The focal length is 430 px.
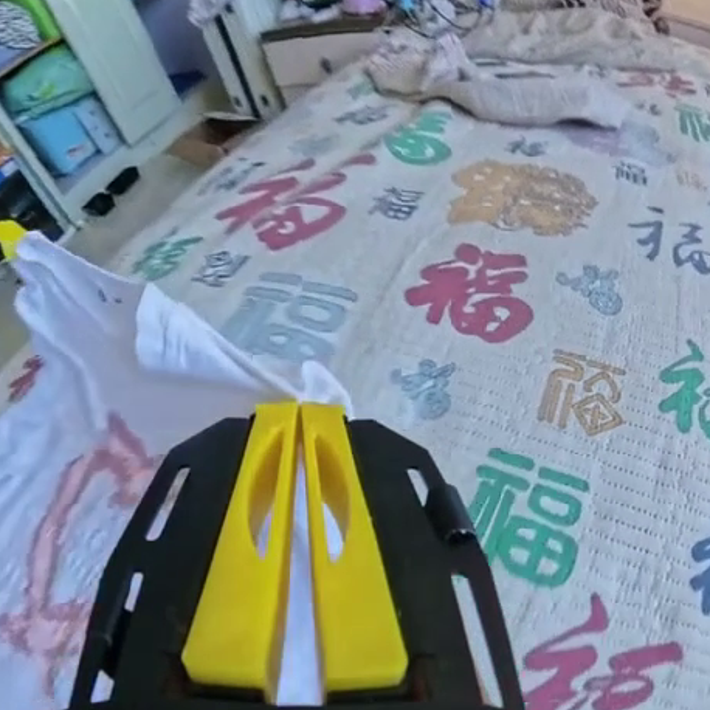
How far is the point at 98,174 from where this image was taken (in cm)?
177.3

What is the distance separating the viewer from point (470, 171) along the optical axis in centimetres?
56.8

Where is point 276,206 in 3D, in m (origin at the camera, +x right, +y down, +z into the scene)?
(-0.105, -0.208, 0.585)

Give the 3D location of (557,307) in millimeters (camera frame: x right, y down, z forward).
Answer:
(192, -48, 394)

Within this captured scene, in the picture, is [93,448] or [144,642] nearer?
[144,642]

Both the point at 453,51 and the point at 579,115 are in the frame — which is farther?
the point at 453,51

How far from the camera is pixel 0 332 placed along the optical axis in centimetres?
138.9

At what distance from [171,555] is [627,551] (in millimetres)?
307

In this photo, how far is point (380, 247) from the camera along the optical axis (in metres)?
0.49

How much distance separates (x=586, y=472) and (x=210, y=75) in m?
2.77

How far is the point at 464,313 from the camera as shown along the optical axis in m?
0.41

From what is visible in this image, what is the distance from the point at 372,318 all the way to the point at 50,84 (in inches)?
79.69

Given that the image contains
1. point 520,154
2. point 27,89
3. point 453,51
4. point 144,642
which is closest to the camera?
point 144,642

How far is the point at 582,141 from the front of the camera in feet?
1.93

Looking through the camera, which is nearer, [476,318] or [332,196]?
[476,318]

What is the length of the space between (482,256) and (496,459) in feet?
0.75

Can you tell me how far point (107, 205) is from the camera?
174.7cm

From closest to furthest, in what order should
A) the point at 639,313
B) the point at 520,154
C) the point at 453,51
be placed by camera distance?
the point at 639,313
the point at 520,154
the point at 453,51

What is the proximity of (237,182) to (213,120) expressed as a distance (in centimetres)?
133.0

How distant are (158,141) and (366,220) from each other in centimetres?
200.8

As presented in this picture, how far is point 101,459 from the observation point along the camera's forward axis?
37.6cm

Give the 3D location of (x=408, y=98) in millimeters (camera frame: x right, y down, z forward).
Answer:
(111, -491, 767)

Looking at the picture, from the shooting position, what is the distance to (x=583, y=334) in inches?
14.63
